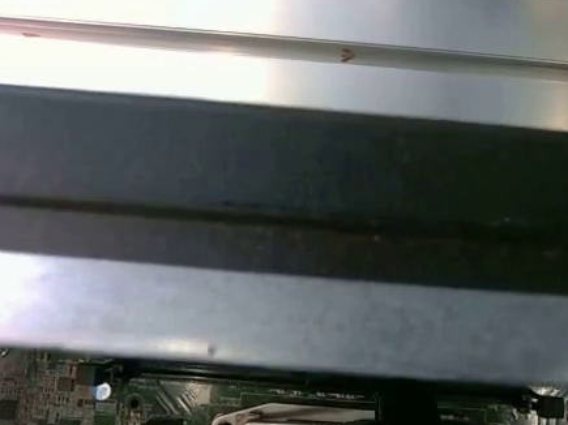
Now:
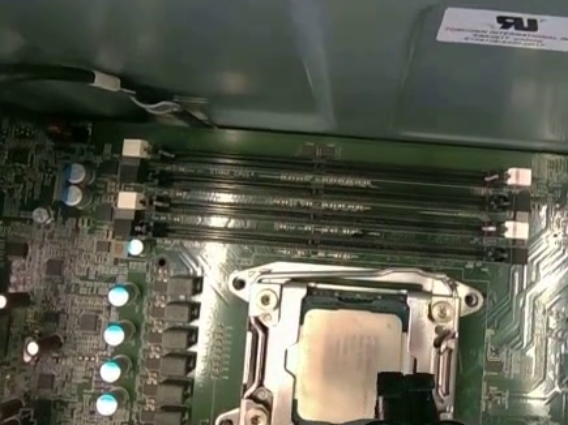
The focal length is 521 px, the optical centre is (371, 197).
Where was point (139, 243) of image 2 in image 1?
[106, 386]
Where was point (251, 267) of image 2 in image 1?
[239, 410]
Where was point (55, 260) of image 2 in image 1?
[8, 400]
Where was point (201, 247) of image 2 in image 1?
[181, 386]
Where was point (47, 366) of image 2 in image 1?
out of view
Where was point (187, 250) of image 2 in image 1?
[164, 390]
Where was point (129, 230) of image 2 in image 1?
[93, 379]
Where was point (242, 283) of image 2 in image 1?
out of view
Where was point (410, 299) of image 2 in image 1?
out of view
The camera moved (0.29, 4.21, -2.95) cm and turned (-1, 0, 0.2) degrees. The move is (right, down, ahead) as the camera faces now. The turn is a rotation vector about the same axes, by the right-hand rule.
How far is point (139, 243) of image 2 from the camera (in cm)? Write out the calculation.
Match in image 1: (106, 386)
Lens distortion: small
Without the rotation = (106, 386) rotated by (1, 0, -0.2) degrees = (108, 377)
Shift in y = 377 − 243 = 134 px
Pixels from centre = 377 − 197 = 180 px
Depth = (focal length × move down − pixels from centre × move ahead) ÷ shift = (521 × 4.21 − 180 × (-2.95)) ÷ 134 = (2193.41 − (-531)) ÷ 134 = 2724.41 ÷ 134 = 20.3 cm
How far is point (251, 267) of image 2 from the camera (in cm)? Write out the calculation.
Match in image 1: (239, 410)
Lens distortion: small
Without the rotation = (239, 410) rotated by (1, 0, -0.2) degrees = (241, 400)
Shift in y = 400 − 267 = 133 px
Pixels from centre = 400 − 197 = 203 px
Depth = (focal length × move down − pixels from centre × move ahead) ÷ shift = (521 × 4.21 − 203 × (-2.95)) ÷ 133 = (2193.41 − (-598.85)) ÷ 133 = 2792.26 ÷ 133 = 21.0 cm
